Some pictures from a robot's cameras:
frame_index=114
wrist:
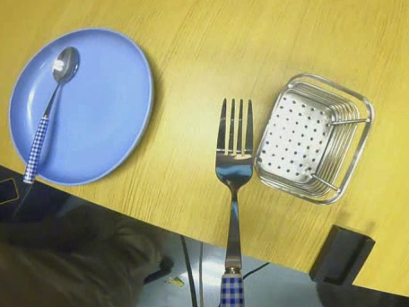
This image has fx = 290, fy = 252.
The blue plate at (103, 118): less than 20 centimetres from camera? No
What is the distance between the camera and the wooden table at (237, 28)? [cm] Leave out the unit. 32.2
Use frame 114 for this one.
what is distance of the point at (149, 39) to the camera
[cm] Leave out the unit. 33.8
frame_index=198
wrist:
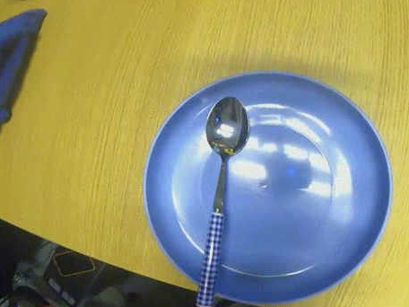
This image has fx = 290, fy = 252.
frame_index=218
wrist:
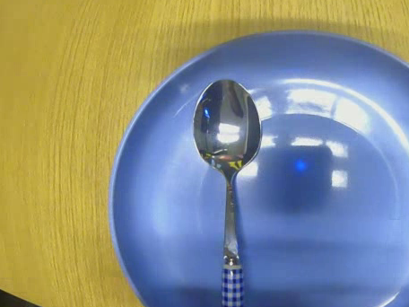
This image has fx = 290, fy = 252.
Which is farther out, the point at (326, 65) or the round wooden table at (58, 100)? round wooden table at (58, 100)
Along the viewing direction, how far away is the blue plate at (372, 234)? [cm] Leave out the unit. 14.2
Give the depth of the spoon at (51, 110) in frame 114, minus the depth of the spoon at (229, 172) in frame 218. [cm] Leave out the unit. 19.1
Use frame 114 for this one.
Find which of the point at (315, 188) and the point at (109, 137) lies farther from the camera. point at (109, 137)
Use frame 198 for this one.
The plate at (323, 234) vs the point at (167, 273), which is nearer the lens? plate at (323, 234)
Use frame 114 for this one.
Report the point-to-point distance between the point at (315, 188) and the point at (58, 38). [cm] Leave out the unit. 37.1
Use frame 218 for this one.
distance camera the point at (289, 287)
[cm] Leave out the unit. 15.0
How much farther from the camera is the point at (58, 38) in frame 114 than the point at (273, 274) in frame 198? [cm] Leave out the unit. 9.1
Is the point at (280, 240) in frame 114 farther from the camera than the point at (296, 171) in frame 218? Yes
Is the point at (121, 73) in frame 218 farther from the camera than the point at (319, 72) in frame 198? No
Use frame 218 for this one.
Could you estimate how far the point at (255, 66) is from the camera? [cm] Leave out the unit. 15.9
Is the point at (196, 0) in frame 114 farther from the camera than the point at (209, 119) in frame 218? Yes
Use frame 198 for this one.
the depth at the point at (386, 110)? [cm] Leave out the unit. 23.5
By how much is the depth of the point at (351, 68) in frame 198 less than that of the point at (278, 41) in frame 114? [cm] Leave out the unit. 6.9
